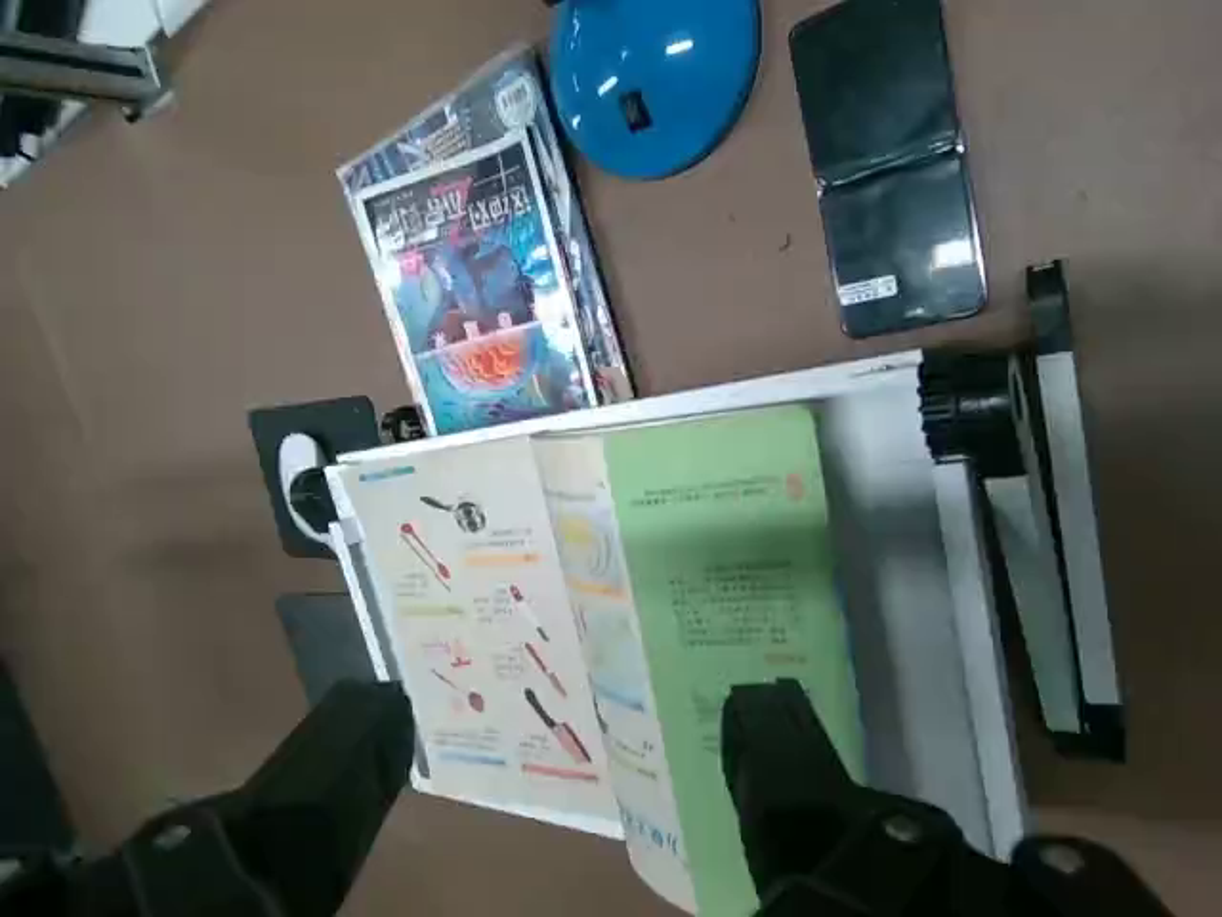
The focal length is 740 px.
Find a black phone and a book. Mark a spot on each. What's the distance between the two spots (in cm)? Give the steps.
Black phone: pixel (871, 58), depth ≈ 36.8 cm
Book: pixel (583, 587), depth ≈ 36.0 cm
Difference in the image plane ≈ 30.1 cm
Depth difference = 36.8 - 36.0 = 0.8 cm
Straight-line distance = √(difference in the image plane² + depth difference²) = √(30.1² + 0.8²) = 30.1 cm
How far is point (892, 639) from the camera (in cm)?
32.2
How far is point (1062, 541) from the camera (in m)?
0.35
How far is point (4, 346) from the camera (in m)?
1.10
